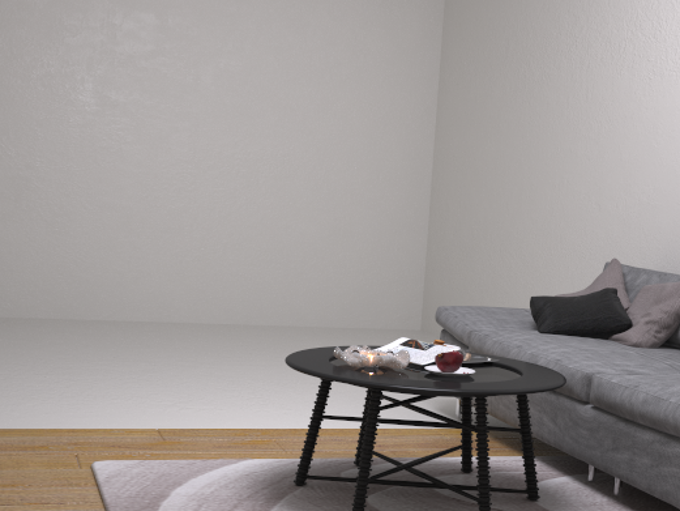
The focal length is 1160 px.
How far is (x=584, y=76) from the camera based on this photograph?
6.64 metres

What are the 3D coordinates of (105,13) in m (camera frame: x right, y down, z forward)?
(-1.64, -1.70, 8.17)

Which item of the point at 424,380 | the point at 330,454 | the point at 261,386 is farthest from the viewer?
the point at 261,386

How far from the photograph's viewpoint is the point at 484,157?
797 centimetres

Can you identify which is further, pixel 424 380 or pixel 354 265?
pixel 354 265

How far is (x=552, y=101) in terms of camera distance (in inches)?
276

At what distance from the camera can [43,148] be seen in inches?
320

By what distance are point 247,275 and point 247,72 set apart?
4.87 feet

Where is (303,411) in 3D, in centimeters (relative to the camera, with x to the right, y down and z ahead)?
(-16, 71, 539)

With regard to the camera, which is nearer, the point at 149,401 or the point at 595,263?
the point at 149,401

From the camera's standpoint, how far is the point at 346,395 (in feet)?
19.3

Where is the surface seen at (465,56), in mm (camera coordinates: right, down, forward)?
(919, -1458, 8403)

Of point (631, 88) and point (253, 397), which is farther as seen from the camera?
point (631, 88)

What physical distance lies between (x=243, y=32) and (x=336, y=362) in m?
5.01

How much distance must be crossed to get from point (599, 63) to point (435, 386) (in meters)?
3.54

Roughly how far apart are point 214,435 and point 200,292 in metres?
3.87

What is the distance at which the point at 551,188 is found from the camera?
6.97 metres

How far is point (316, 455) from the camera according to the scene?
14.6ft

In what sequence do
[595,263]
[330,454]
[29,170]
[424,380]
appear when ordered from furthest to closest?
[29,170]
[595,263]
[330,454]
[424,380]

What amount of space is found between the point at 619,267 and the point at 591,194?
3.78 ft

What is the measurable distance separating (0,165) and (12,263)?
26.6 inches

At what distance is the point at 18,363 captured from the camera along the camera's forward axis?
20.4 feet

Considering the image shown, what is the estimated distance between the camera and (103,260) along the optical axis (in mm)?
8288
